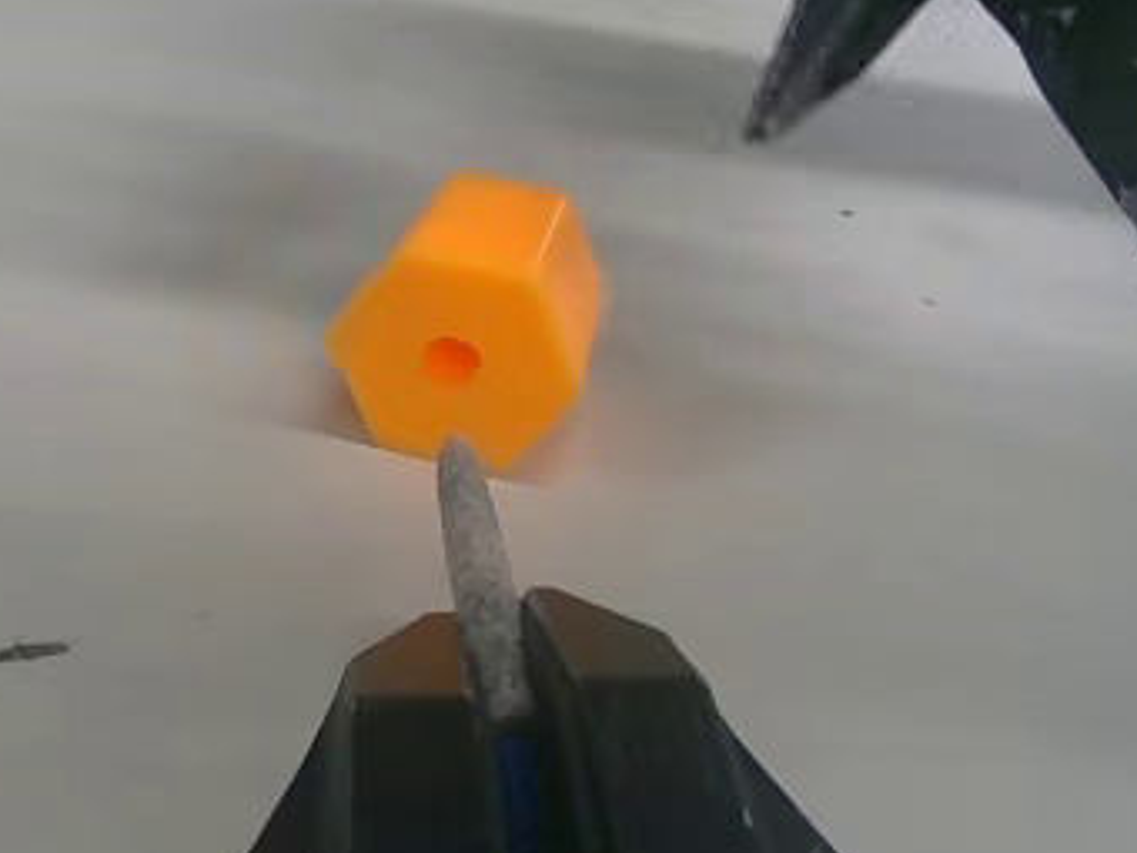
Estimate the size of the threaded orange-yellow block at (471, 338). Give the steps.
Real size ≈ 3.9 cm
Edges: (385, 443), (574, 213)
Size in the image = √((574 - 385)² + (443 - 213)²) = 298 px
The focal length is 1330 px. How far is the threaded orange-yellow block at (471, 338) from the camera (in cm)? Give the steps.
Depth = focal length × real size / size in the image = 1330 × 3.9 / 298 = 17.4 cm
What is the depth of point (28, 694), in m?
0.133
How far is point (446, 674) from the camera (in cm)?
7.9
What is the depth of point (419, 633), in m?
0.087
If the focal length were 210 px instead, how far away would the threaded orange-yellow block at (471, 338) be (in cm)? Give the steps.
Depth = focal length × real size / size in the image = 210 × 3.9 / 298 = 2.7 cm
